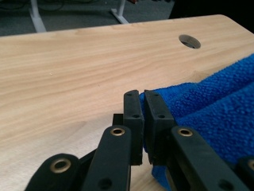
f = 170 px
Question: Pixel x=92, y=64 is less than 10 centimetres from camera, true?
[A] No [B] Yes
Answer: [A]

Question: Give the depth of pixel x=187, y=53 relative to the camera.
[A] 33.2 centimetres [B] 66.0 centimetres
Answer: [A]

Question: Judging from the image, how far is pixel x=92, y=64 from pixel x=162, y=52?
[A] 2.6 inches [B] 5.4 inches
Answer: [B]

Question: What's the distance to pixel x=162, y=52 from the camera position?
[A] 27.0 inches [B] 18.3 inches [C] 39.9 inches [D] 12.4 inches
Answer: [D]

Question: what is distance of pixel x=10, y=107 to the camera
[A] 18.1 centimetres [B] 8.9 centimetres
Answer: [A]

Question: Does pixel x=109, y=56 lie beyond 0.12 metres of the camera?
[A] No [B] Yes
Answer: [B]

